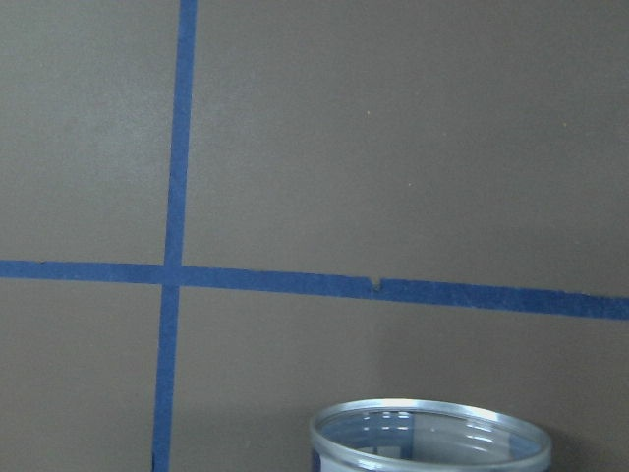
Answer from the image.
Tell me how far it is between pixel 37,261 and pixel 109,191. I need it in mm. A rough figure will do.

About 59 millimeters.

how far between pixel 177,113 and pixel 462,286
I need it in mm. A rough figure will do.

That's roughly 164 millimeters.

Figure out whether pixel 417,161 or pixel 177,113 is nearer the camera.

The nearer one is pixel 417,161.

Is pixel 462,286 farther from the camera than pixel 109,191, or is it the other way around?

Pixel 109,191 is the farther one.

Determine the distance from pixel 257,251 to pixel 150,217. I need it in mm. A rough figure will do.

They're about 62 millimeters apart.

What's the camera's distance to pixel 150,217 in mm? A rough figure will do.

Pixel 150,217 sits about 237 millimeters away.

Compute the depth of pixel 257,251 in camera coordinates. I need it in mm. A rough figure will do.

Close to 221 millimeters.

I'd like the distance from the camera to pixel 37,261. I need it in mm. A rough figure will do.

The depth is 254 millimeters.

